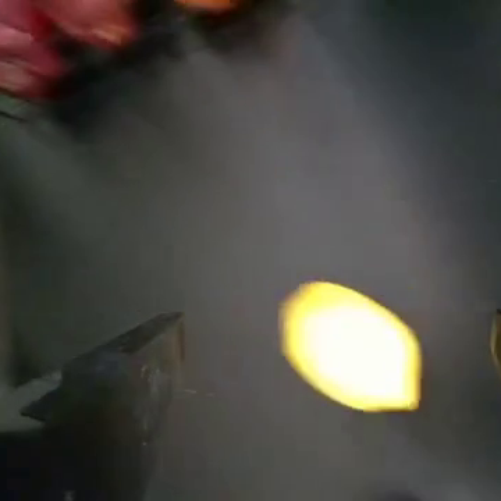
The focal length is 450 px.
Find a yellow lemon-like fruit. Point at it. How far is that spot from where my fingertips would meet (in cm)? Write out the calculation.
Where the fingertips would meet: at (345, 328), depth ≈ 10.9 cm
Yellow lemon-like fruit: at (350, 345), depth ≈ 20.6 cm
Forward = object depth - fingertip depth = 20.6 - 10.9 = 9.7 cm
Right of the fingertips ≈ 1.2 cm
Down from the fingertips ≈ 2.4 cm
Total distance = sqrt(forward^2 + right^2 + down^2) = sqrt(9.7^2 + 1.2^2 + 2.4^2) = 10.1 cm
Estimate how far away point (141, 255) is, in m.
0.302
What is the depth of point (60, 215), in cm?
33.2
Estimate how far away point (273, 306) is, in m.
0.266
